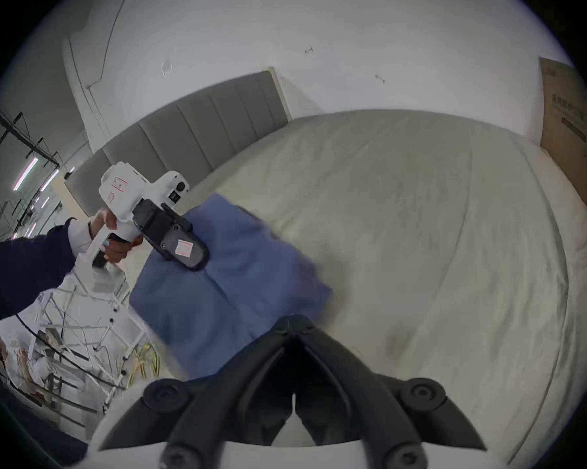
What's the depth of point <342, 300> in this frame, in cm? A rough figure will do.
18 cm.
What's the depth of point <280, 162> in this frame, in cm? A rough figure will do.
51 cm.
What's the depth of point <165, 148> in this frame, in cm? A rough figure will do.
53 cm.
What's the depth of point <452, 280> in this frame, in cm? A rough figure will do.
15 cm.
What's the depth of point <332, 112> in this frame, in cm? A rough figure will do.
92 cm.
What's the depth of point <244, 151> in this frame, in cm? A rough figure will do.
77 cm.
